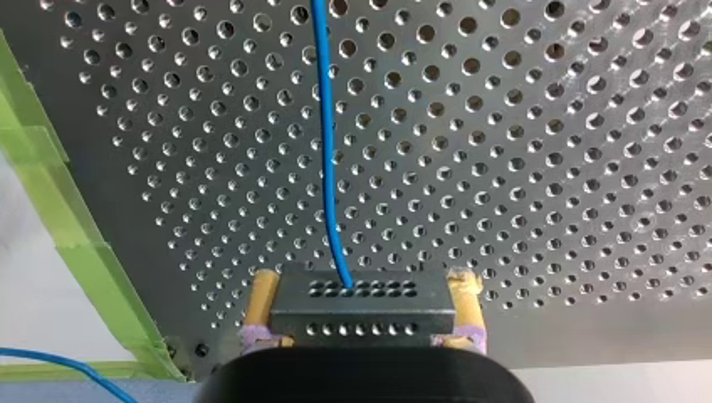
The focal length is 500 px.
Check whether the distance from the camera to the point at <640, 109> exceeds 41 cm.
no

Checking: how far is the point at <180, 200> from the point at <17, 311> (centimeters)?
approximately 20 cm

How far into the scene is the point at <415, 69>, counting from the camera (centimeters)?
approximately 26 cm

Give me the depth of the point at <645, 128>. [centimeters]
approximately 27 cm

